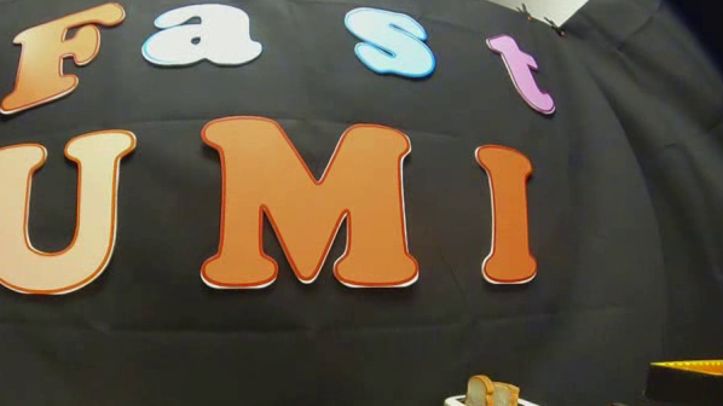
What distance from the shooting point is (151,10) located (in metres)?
0.66

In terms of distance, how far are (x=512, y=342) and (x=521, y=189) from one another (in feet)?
1.05

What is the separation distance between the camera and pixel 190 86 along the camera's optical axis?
2.099 feet

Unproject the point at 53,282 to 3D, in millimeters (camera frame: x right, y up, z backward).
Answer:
(-468, -126, -445)

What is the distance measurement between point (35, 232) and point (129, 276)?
0.623ft

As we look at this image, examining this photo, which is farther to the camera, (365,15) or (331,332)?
(365,15)

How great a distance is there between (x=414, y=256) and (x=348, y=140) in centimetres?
24.0

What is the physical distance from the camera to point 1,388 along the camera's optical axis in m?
0.35

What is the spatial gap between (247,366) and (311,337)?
0.366 feet

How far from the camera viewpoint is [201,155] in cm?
59.6

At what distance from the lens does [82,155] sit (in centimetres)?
52.0

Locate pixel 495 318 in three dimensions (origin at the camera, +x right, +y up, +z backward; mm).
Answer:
(259, -212, -656)

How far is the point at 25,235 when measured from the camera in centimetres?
44.3

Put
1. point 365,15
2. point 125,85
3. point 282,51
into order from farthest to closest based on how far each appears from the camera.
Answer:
point 365,15 > point 282,51 > point 125,85

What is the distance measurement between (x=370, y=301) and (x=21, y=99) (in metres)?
0.75

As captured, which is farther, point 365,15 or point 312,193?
point 365,15

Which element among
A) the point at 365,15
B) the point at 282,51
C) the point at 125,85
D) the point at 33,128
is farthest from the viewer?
the point at 365,15

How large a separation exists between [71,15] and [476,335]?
1.08 meters

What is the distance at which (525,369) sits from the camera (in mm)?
654

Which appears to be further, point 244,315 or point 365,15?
point 365,15

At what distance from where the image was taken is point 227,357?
1.679 ft

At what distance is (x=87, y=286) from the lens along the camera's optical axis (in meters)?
0.47

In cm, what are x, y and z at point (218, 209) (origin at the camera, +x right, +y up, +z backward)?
(-22.1, -0.9, -57.4)
